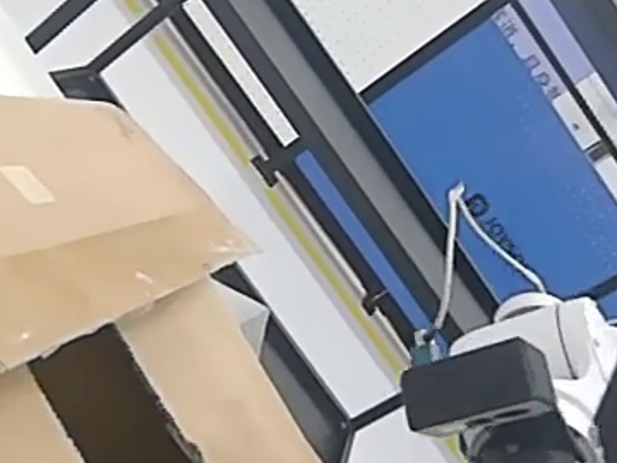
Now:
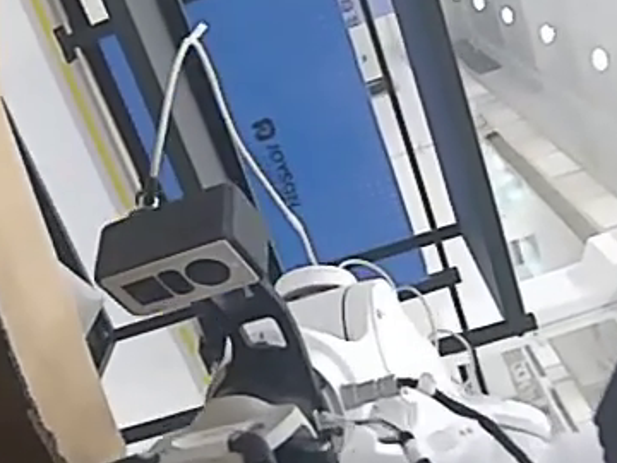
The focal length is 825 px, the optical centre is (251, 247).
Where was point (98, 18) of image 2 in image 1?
[288, 138]
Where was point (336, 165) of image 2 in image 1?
[563, 232]
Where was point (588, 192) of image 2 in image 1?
out of view
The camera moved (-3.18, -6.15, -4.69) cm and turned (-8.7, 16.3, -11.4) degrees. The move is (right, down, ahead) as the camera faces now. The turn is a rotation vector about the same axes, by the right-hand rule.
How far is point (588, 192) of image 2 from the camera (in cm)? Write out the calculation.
In image 1: out of view, so can't triangulate
Estimated depth ≈ 671.4 cm
